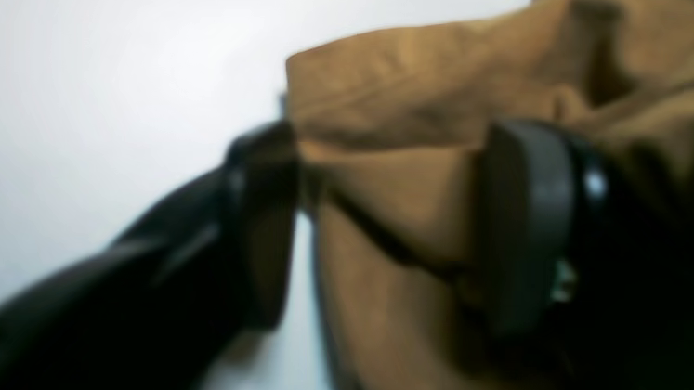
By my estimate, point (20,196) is 11.9 cm from the camera.
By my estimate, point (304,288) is 11.9 cm from the camera.
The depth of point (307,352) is 12.4 cm.
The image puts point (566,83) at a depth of 12.8 cm.
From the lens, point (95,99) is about 12.6 cm away.
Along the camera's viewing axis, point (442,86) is 12.1 cm out.
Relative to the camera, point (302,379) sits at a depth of 12.6 cm.
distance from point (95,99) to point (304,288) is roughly 6.7 cm
